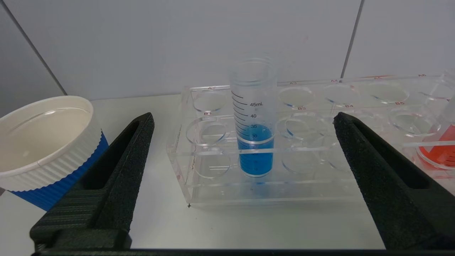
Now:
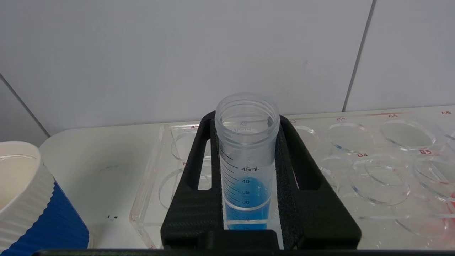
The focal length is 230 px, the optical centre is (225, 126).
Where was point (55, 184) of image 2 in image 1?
[102, 132]
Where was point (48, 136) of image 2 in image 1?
hidden
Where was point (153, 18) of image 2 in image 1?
out of view
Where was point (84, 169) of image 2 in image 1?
[108, 134]
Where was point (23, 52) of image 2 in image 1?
[53, 28]
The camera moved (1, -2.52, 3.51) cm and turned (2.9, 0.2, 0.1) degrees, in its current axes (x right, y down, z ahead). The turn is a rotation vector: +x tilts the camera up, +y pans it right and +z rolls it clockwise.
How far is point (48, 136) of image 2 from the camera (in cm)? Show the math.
In image 1: hidden, so can't triangulate
Depth ≈ 35.1 cm
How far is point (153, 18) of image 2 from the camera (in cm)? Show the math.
In image 1: out of view, so can't triangulate
Depth ≈ 22.7 cm
